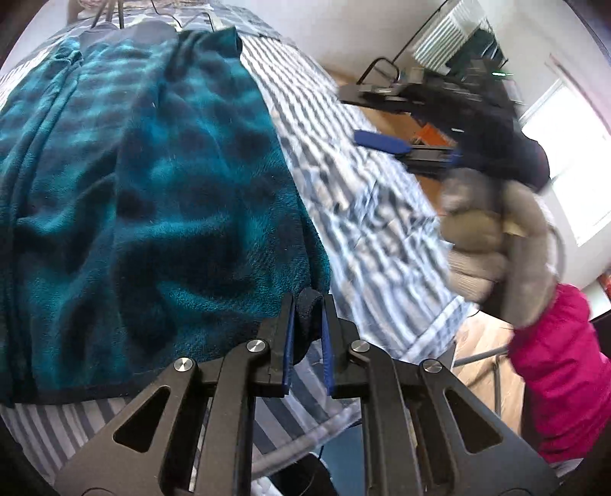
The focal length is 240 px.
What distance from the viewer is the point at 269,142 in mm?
196

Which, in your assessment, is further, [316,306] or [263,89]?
[263,89]

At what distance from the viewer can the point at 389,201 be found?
291mm

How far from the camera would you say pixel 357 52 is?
1597mm

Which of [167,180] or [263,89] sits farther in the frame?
[263,89]

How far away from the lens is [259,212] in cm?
16.6

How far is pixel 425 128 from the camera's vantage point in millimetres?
1591

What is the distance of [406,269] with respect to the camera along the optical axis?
25.1cm

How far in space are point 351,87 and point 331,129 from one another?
0.194 meters

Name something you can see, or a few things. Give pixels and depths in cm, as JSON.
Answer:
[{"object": "striped quilt", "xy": [367, 198], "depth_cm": 26.7}]

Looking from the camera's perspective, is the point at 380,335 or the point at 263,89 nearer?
the point at 380,335

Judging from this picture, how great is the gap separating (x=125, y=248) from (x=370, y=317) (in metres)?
0.199

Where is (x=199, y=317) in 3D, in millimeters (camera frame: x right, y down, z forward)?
(-60, 42, 119)

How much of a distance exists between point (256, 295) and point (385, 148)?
123 mm

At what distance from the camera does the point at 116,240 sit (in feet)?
0.357

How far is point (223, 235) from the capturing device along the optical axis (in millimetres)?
146

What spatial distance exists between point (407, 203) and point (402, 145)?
0.194 m

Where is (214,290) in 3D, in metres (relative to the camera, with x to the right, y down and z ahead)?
(-0.055, 0.029, 0.132)
